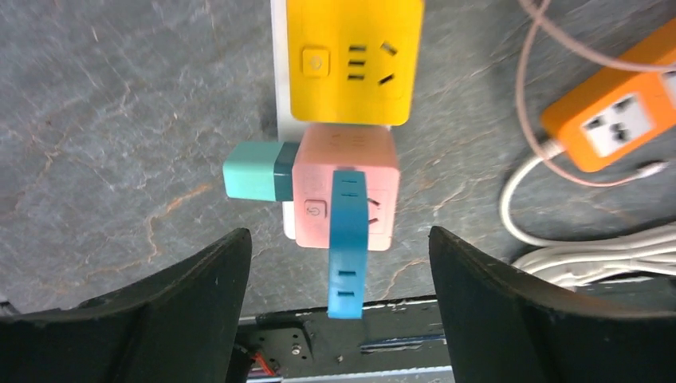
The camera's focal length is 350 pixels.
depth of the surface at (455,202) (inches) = 11.8
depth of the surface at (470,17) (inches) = 8.8
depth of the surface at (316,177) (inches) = 7.5
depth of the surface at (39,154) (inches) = 11.4
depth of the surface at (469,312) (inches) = 4.0
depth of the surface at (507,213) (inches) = 11.6
